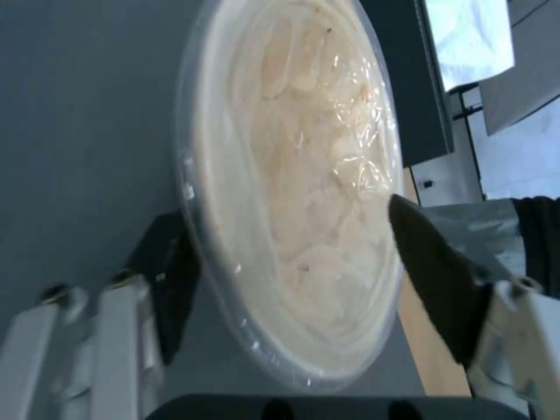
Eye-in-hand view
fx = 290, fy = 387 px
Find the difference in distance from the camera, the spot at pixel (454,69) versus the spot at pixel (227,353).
22.7 cm

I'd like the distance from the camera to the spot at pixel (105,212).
11.2 cm

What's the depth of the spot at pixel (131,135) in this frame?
12.4 cm

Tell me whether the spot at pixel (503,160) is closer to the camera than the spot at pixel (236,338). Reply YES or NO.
NO

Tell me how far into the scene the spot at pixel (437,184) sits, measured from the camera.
265.7 cm

